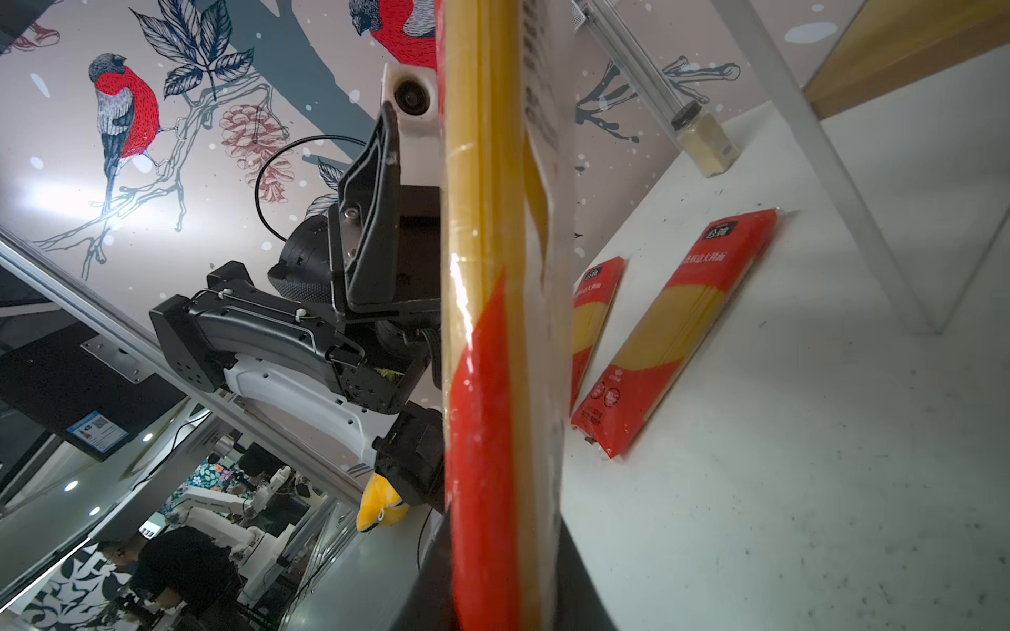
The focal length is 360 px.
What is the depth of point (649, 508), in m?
0.277
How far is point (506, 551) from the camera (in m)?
0.052
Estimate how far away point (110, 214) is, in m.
0.610
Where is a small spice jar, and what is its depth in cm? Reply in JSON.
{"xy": [703, 139], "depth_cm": 52.9}
